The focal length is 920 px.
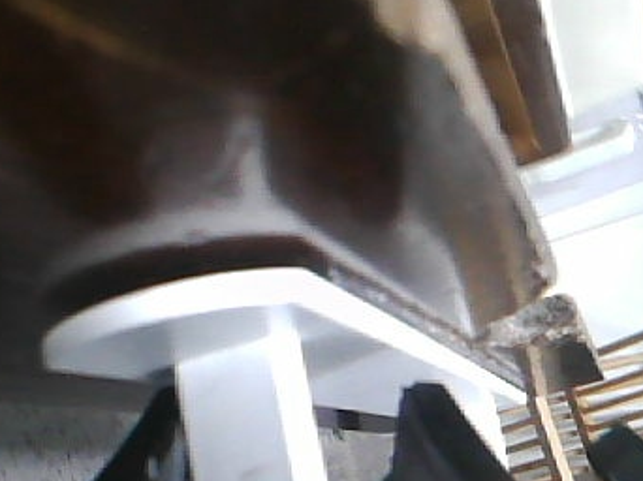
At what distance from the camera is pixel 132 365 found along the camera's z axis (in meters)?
0.099

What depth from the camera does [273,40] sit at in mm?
63

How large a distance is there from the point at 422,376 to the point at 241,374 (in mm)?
68

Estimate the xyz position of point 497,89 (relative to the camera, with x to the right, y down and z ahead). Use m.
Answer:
(0.055, -0.047, 0.287)

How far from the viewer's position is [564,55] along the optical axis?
0.964ft

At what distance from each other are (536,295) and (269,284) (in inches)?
3.19

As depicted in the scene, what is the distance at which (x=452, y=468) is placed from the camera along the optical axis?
94mm

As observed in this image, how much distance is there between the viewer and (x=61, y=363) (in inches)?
3.60

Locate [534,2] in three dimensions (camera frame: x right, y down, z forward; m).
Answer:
(0.056, -0.063, 0.244)

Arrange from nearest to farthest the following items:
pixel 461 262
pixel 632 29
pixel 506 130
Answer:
pixel 461 262, pixel 632 29, pixel 506 130

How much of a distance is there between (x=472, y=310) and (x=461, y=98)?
7.3cm

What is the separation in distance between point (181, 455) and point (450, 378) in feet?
0.296

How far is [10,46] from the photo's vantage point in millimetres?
57

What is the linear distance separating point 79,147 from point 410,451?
0.054m

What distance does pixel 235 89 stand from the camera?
0.220ft

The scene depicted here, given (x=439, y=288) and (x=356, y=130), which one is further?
(x=439, y=288)

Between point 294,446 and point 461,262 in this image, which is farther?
point 461,262

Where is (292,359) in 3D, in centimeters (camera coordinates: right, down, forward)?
(-0.3, 1.3, 10.1)

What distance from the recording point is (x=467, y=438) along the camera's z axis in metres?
0.101

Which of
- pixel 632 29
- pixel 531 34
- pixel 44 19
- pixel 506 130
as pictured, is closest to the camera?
pixel 44 19

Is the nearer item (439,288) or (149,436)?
(149,436)

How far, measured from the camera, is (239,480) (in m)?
0.100
